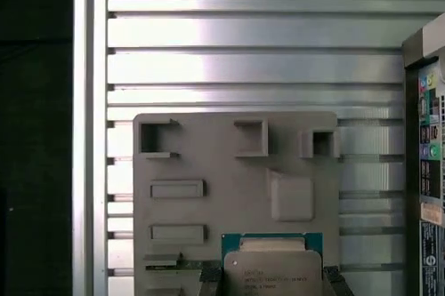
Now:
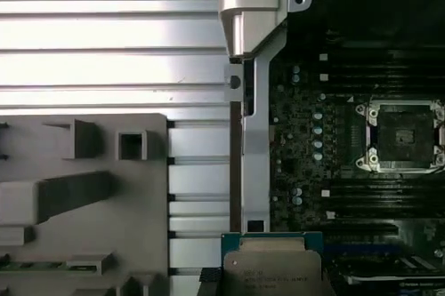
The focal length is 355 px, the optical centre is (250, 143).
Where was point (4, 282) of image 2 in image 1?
[179, 279]
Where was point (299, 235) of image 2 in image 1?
on the gripper
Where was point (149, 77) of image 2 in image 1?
[318, 76]
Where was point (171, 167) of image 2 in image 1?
[341, 165]
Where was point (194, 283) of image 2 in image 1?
[364, 279]
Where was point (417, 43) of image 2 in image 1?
out of view
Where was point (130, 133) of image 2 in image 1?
[320, 131]
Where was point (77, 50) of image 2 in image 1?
[246, 49]
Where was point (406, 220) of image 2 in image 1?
out of view
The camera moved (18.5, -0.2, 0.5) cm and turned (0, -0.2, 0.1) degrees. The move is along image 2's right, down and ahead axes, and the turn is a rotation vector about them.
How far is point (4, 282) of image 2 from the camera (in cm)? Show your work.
In image 1: (179, 279)
Lens distortion: small
Without the rotation = (179, 279) rotated by (0, 0.2, -0.1) degrees = (181, 279)
Parallax in x = 181 - 4 = 177 px
Pixels from centre = 181 - 250 = -69 px
Depth = (focal length * move right - pixels from centre * move ahead) / parallax = (355 * 18.5 - (-69) * 0.5) / 177 = (6567.5 - (-34.5)) / 177 = 6602 / 177 = 37.3 cm
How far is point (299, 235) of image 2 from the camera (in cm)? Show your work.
In image 1: it moves with the camera, so can't triangulate
Depth by eye ~ 16.2 cm
